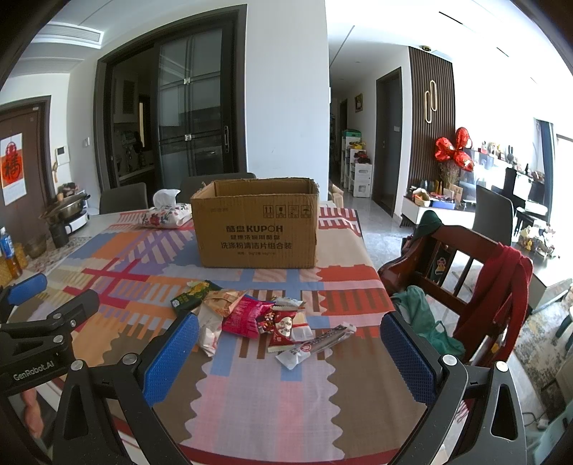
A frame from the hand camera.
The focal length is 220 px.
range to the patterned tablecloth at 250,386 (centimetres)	21.6
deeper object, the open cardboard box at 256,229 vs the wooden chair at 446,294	wooden chair
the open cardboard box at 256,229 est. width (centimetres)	23.0
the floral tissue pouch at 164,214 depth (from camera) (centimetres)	61.3
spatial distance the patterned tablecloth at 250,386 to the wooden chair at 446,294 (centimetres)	54.3
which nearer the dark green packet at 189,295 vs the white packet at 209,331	white packet
